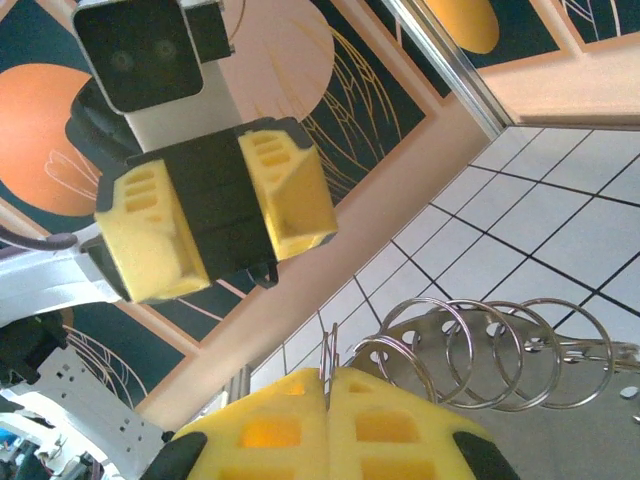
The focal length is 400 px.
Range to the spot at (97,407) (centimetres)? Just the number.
47.2
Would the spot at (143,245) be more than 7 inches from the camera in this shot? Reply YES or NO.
NO.
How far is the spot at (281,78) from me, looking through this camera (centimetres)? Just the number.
71.6
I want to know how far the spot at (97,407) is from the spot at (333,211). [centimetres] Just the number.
47.3
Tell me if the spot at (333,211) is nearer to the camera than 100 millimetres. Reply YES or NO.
NO.
